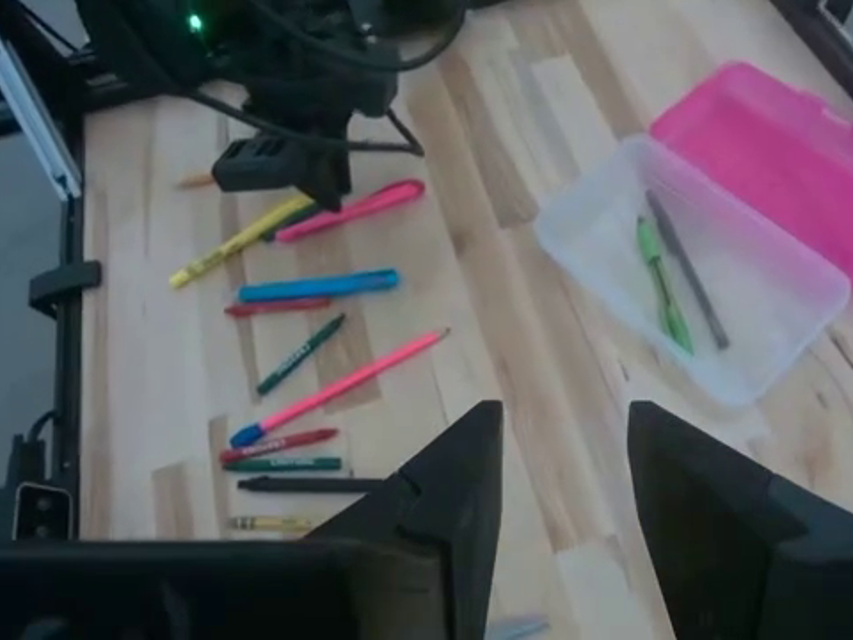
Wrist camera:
To reach the green pen @ x=329, y=328, which way would the black clipped pen @ x=665, y=228 need to slide across the image, right or left?

left

As seen in the frame, should the black clipped pen @ x=665, y=228 be carried up or down to reach the green pen @ x=329, y=328?

down

Would the fingertips undershoot the level of the black clipped pen @ x=665, y=228 were the gripper moved 49 centimetres forward along its axis?

nope

